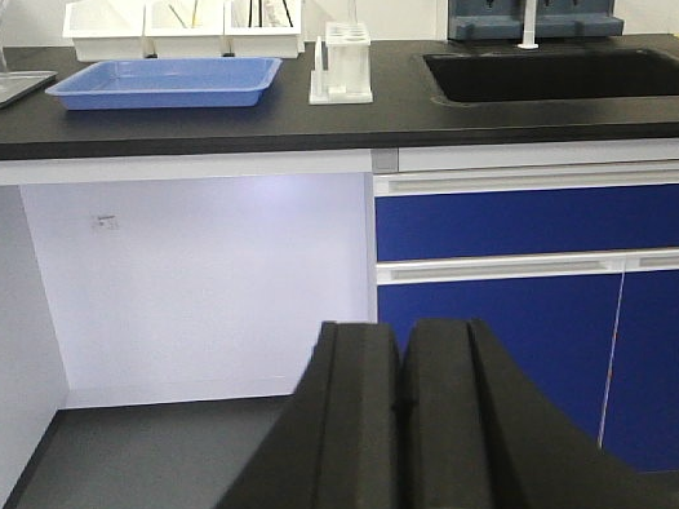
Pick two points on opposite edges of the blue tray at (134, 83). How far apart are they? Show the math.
Physical size: about 33.1 cm
Edge pixels: (57, 85), (271, 81)
Apparent size = sqrt((271 - 57)^2 + (85 - 81)^2) = 214 px
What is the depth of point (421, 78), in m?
1.164
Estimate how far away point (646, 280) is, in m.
1.003
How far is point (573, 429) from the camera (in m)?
0.083
